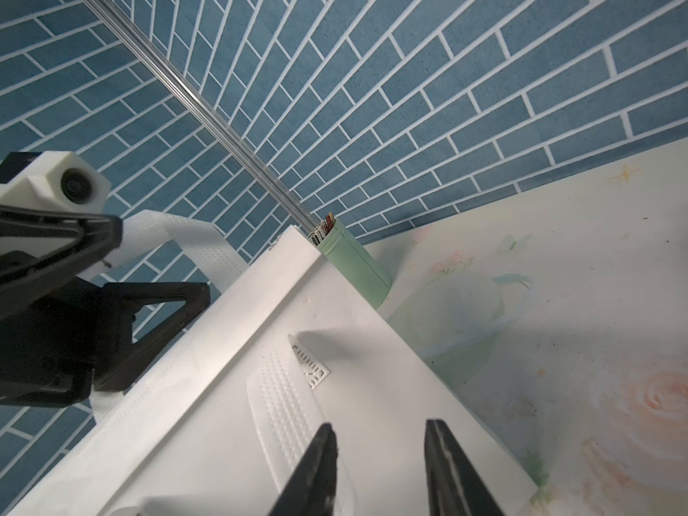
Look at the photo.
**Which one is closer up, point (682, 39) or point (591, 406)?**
Point (591, 406).

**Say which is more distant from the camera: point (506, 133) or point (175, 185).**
Point (175, 185).

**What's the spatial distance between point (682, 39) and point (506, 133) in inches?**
Approximately 7.6 inches.

